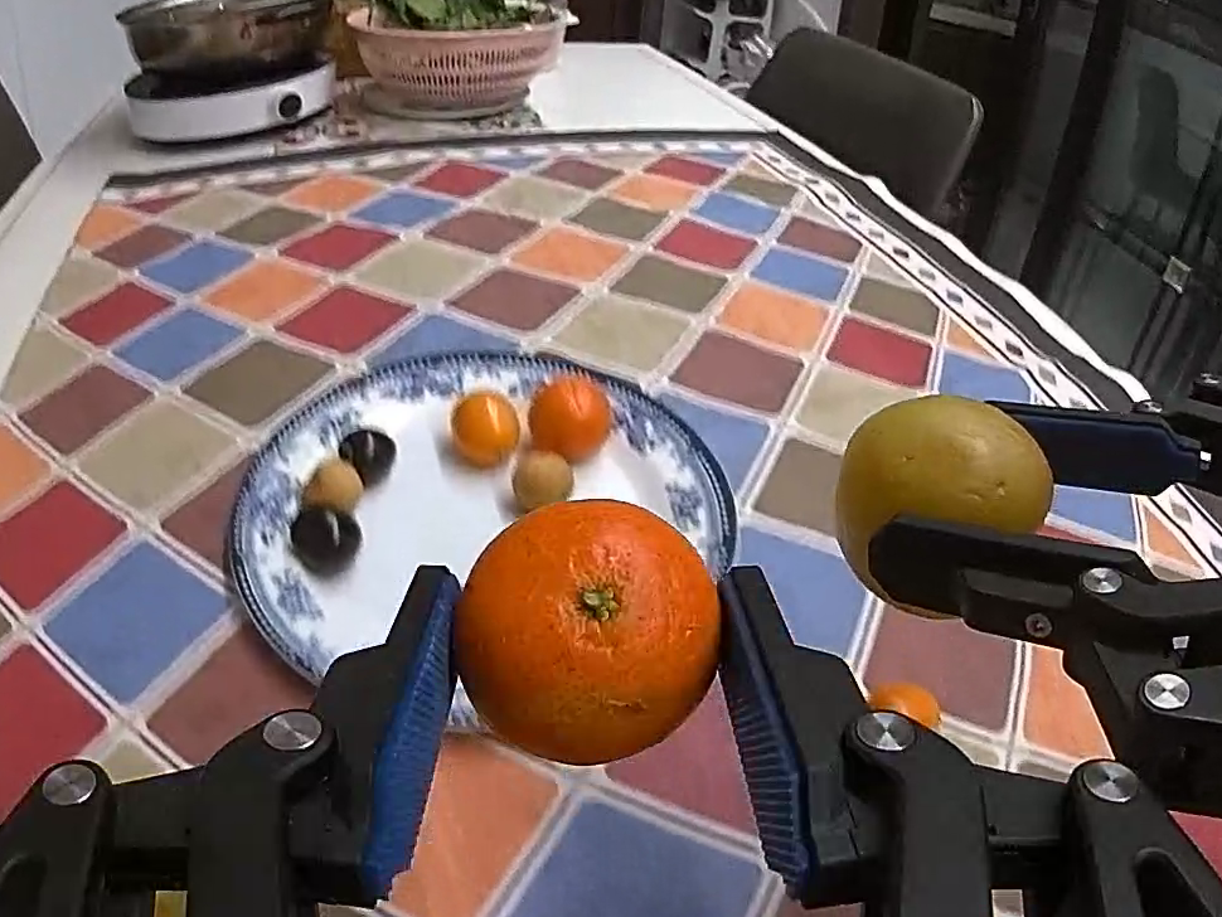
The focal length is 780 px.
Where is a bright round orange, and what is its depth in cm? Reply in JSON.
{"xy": [585, 616], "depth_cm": 9.8}
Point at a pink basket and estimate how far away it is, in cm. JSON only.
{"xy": [423, 71], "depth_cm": 73.2}
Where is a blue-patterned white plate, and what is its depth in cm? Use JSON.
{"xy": [439, 509], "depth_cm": 33.6}
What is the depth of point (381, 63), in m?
0.739
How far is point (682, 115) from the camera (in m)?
0.871
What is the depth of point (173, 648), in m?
0.262
